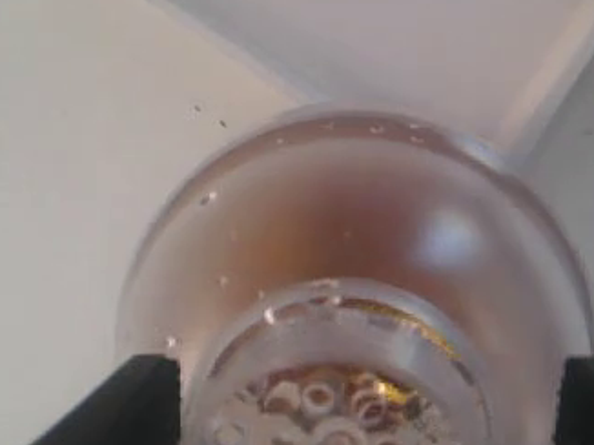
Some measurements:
the point at (106,411) ↔ the point at (436,15) distance (meters) = 0.262
viewer distance to the point at (106,411) (meters) = 0.100
the point at (436,15) distance from viewpoint (meters) = 0.332
the point at (184,119) camera range (meters) = 0.337
